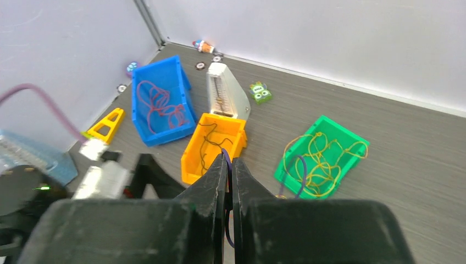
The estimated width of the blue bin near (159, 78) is 157 millimetres.
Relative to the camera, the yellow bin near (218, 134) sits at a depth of 675 millimetres.
